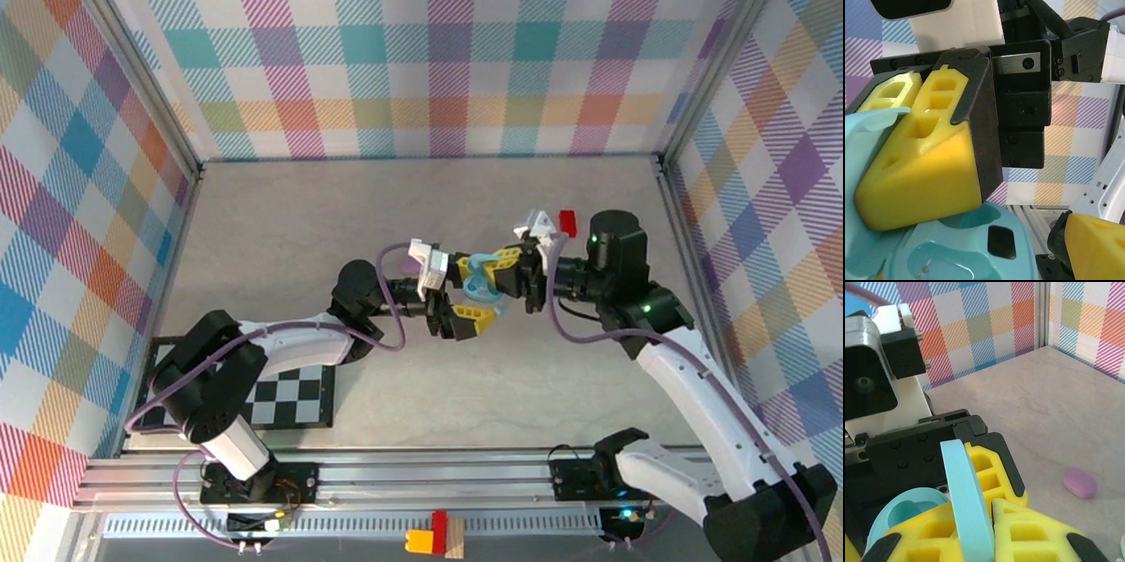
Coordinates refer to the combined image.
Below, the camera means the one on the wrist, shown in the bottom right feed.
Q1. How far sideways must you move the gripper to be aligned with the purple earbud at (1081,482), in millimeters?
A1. Right by 174 mm.

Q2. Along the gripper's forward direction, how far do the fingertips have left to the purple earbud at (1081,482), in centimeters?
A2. 24.5 cm.

